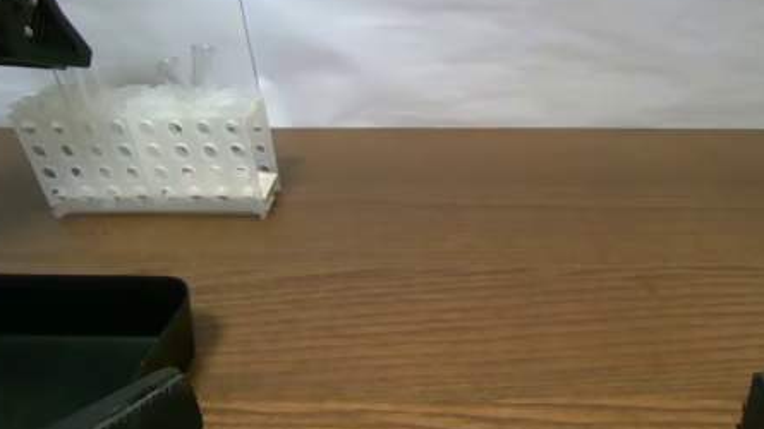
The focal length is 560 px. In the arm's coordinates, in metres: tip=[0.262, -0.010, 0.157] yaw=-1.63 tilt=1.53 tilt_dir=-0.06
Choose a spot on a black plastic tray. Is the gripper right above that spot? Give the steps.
Black plastic tray: pixel (42, 342)
Spot straight below the gripper: below the picture
Gap right in the picture ≈ -0.261 m
Gap up in the picture ≈ 0.182 m
Picture right, in the arm's axes = (cos(yaw), sin(yaw)) = (cos(-1.63), sin(-1.63)) = (-0.059, -0.998)
Picture up, in the arm's axes = (-sin(yaw), cos(yaw)) = (0.998, -0.059)
Move = gap right * picture right + gap up * picture up = -0.261 * (-0.059, -0.998) + 0.182 * (0.998, -0.059) = (0.197, 0.250) m
New position = tip + move = (0.262, -0.010) + (0.197, 0.250) = (0.459, 0.240) m
Distance to move = sqrt(0.197^2 + 0.250^2) = 0.318 m
Lined up (within 0.02 m)? 0.318 >= 0.02, so no
